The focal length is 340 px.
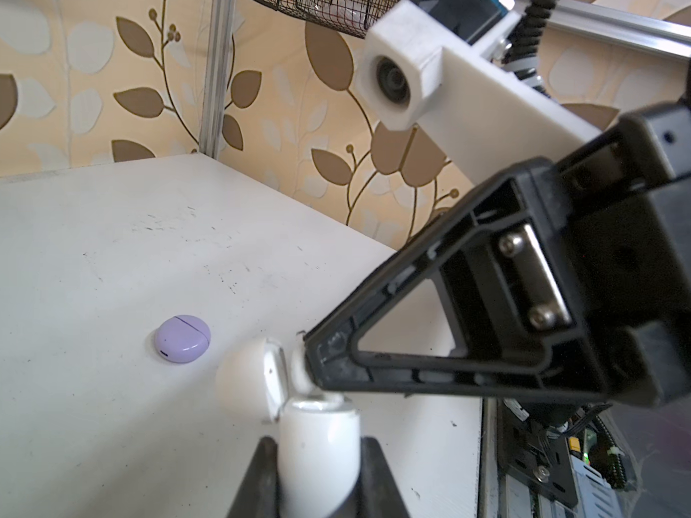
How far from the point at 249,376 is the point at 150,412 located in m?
0.24

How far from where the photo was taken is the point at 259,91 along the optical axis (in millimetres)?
759

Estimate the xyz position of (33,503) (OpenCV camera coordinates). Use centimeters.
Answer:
(-19.3, 14.1, 18.7)

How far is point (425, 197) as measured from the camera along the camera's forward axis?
69.5 cm

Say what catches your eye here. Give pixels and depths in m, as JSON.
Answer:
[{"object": "closed lilac case", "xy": [182, 339], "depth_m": 0.300}, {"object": "white charging case", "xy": [317, 486], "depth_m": 0.073}, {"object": "lid", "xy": [245, 382], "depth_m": 0.083}]

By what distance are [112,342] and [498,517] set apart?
37.3cm

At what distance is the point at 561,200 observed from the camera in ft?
0.33

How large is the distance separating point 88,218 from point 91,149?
224 millimetres

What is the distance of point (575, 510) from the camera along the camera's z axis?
0.32 m

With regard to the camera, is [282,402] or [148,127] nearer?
[282,402]

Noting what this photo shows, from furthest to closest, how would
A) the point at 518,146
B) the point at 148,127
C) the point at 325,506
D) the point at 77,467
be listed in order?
the point at 148,127, the point at 77,467, the point at 518,146, the point at 325,506

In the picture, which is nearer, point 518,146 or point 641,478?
point 518,146

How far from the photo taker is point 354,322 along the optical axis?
0.336 feet

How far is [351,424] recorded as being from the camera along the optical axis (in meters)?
0.08

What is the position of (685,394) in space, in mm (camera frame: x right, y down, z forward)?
(81, 30, 86)

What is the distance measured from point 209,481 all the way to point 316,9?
66.4 cm

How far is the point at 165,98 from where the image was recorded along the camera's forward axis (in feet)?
2.22

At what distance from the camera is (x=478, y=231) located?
0.330 feet
